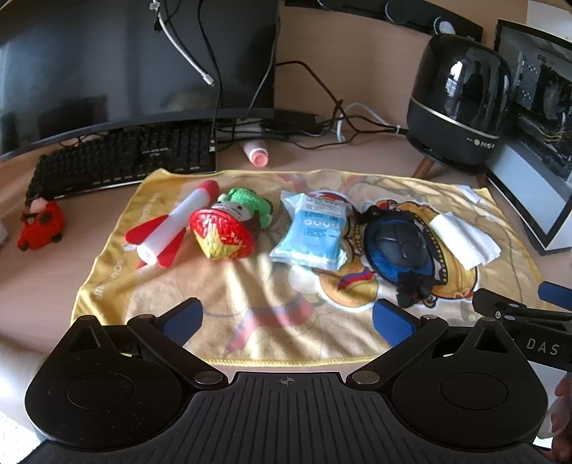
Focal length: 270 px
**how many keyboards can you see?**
just one

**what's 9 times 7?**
it's 63

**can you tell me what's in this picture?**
a desk with a yellow printed cloth holding a few small toys, a blue and white packet and a folded white tissue, with a keyboard and screen behind it and dark gripper fingers in front.

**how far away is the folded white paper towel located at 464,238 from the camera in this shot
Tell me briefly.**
0.322 m from the camera.

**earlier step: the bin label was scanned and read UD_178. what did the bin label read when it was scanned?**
UD_178

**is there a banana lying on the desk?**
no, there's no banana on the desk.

